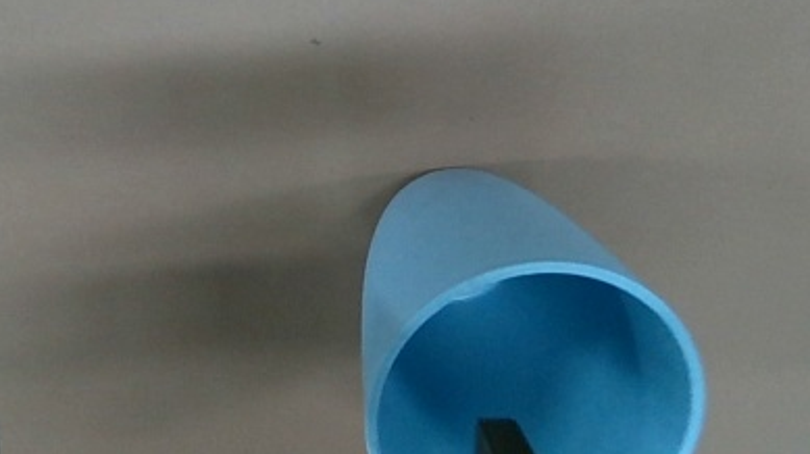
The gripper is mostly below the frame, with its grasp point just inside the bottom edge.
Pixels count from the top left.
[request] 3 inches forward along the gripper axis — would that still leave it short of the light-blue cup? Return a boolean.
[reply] true
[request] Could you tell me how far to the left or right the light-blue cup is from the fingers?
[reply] right: 3.2 inches
